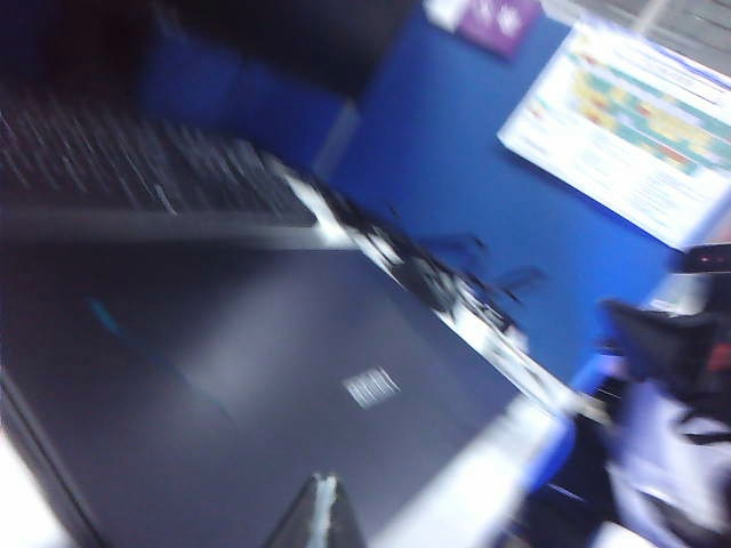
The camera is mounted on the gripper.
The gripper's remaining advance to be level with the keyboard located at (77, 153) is 12 in.
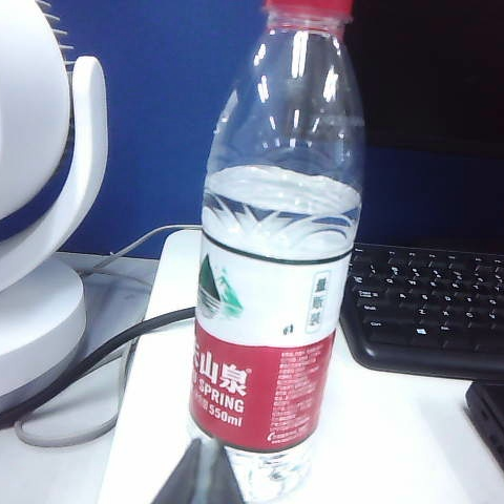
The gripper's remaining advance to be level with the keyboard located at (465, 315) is 9 in.
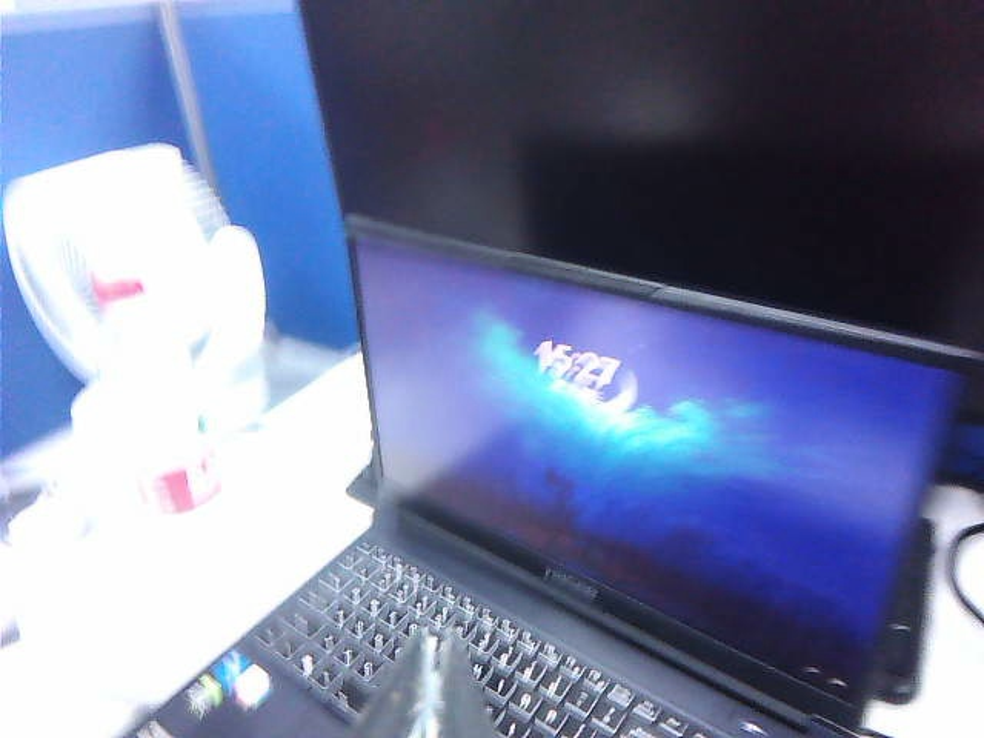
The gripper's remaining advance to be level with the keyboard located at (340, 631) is 10 in.
